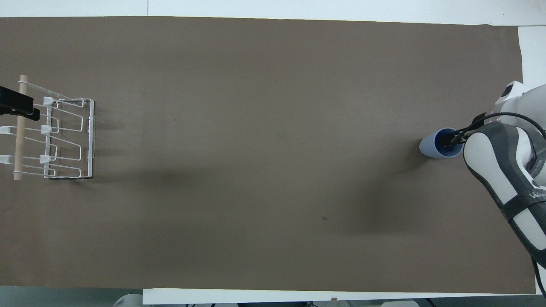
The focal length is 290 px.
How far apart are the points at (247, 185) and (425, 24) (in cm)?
72.7
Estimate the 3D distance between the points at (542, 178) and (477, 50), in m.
0.567
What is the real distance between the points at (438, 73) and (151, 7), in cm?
89.4
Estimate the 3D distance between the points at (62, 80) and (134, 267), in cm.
59.7
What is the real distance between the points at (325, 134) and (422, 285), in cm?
50.4
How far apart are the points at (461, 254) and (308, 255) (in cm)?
44.0
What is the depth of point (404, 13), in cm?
89.0
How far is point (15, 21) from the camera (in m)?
0.886
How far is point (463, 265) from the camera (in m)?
0.824
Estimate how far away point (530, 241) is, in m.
0.410
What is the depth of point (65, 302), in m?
1.566
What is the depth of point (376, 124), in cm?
86.1
